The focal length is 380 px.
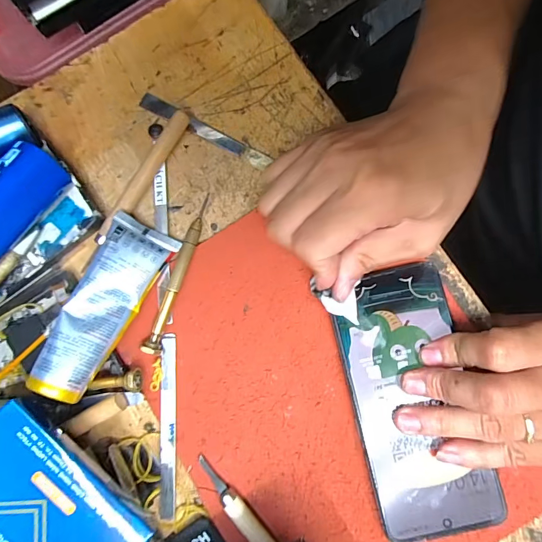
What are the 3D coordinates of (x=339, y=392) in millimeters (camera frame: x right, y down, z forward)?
(44, 78, 241)

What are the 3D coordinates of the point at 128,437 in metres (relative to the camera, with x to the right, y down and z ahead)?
(-0.093, 0.107, 0.244)

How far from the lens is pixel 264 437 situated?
0.785 ft

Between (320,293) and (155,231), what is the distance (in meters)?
0.12

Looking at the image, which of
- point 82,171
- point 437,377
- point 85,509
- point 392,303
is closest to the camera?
point 85,509

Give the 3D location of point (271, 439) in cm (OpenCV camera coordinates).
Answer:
(0.0, 10.7, 23.9)

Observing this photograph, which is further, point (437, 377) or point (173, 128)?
point (173, 128)

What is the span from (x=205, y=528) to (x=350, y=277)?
0.18 m

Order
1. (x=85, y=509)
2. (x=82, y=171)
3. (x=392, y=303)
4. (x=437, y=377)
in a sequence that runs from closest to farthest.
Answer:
(x=85, y=509)
(x=437, y=377)
(x=392, y=303)
(x=82, y=171)

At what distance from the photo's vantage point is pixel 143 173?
0.839 feet

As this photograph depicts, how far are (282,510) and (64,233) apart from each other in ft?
0.76

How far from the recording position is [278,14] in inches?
17.29

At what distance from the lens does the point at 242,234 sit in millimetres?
257

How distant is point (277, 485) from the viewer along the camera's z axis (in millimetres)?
235

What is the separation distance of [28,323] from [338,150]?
223mm

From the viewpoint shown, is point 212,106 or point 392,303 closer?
point 392,303

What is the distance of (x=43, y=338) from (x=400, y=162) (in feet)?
0.78

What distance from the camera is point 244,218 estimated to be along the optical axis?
259 mm

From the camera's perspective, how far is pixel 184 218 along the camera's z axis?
0.26 meters

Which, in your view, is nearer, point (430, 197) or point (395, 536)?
point (430, 197)

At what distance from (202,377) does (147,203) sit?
12.6 cm

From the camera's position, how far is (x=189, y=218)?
0.26 metres

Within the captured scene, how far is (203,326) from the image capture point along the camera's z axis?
24.9 centimetres
